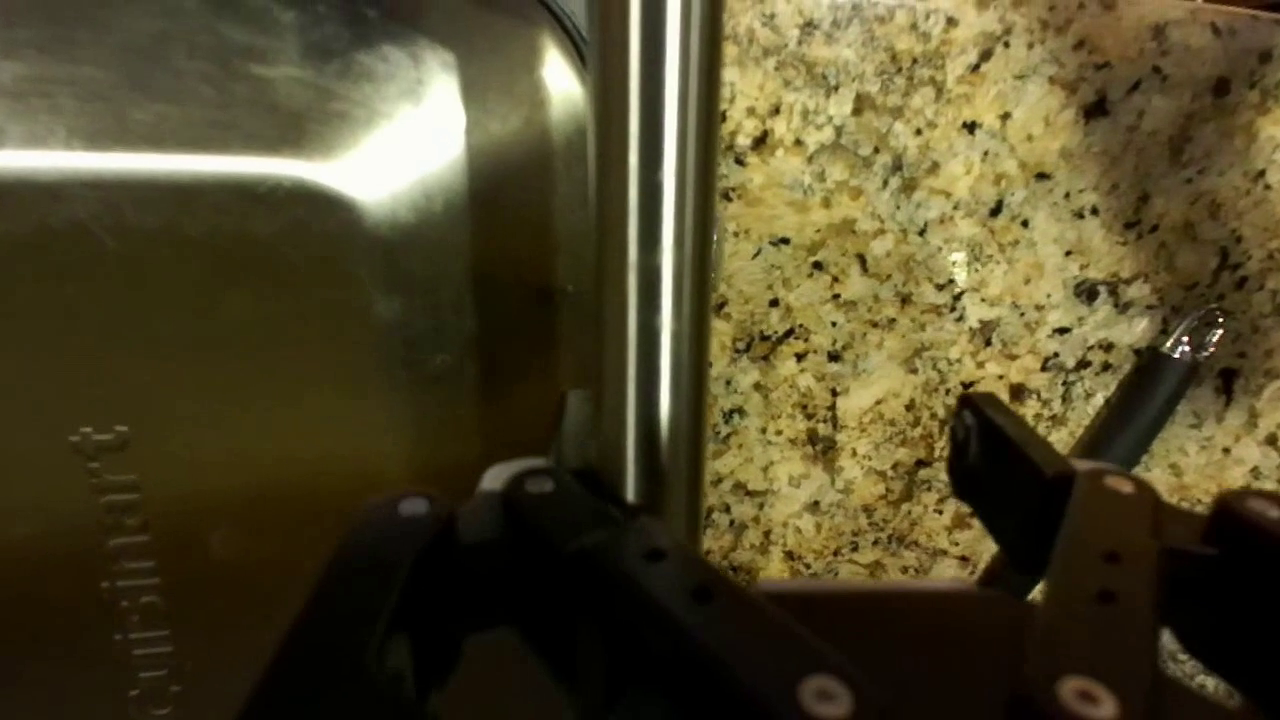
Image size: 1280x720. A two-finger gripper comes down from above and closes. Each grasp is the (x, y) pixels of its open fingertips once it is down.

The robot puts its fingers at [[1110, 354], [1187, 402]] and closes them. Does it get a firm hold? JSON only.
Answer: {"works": true}

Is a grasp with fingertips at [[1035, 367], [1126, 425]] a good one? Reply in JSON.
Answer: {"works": false, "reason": "finger_hits_object"}

